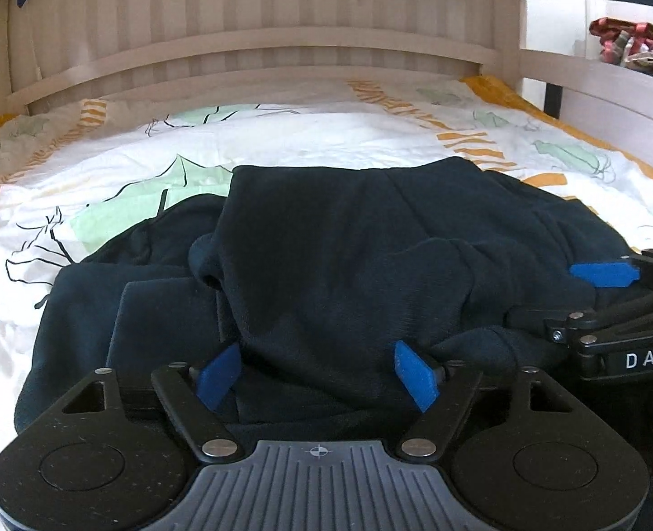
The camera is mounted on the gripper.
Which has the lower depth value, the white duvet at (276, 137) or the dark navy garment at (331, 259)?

dark navy garment

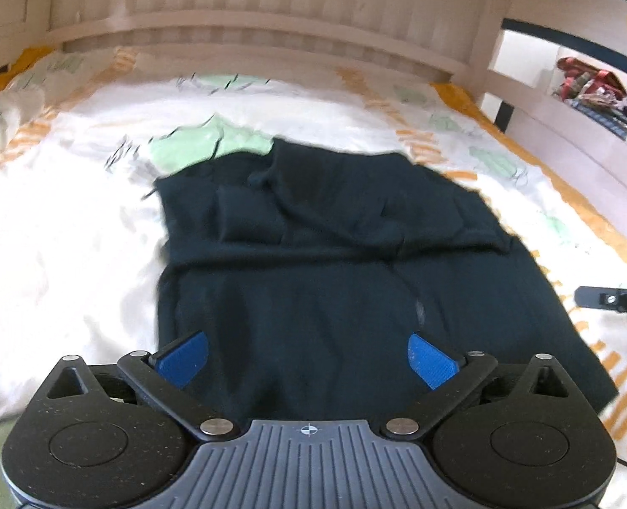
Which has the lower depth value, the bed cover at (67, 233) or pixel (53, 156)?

bed cover at (67, 233)

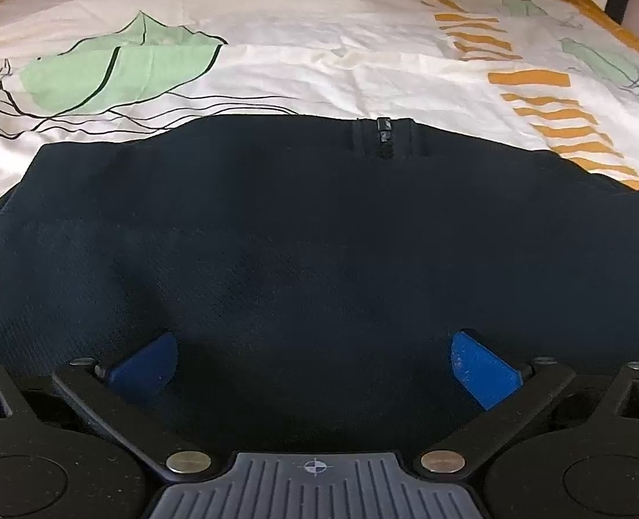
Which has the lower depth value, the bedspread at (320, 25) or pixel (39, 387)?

pixel (39, 387)

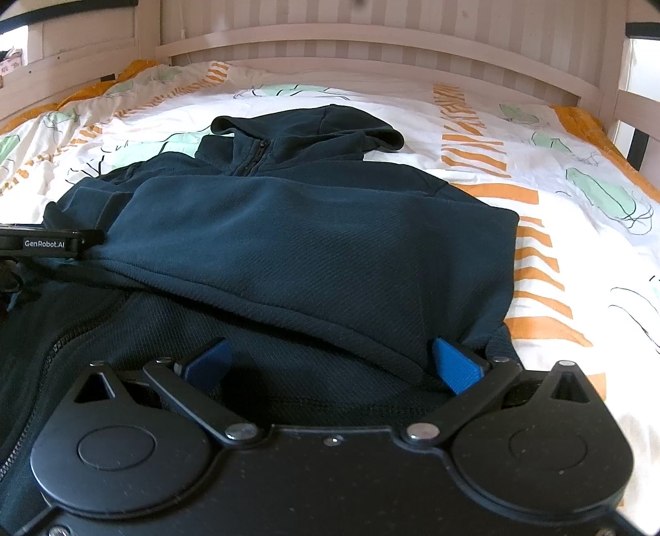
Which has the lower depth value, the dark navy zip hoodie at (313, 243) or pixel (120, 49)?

dark navy zip hoodie at (313, 243)

